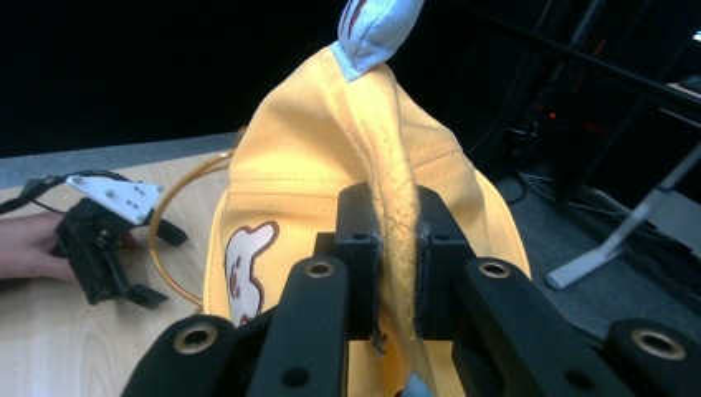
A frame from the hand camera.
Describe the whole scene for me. A black gripper is pinching a yellow fabric item with light blue trim and a white cartoon patch, above a light wood table. On the left, a hand is on a second black device with a white plate and a cable. The background is dark, with grey floor, loose cables and a metal stand leg on the right.
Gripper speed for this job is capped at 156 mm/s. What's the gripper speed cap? 156 mm/s
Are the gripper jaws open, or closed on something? They're closed on a fold of yellow fabric.
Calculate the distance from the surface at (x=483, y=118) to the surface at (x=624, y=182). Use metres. 0.94
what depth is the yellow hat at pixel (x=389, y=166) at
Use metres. 0.09
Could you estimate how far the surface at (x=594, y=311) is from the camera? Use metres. 1.29
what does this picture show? A black two-jaw gripper holding up a yellow, hat-like cloth item near a wooden table, with someone's hand on another device to the left.
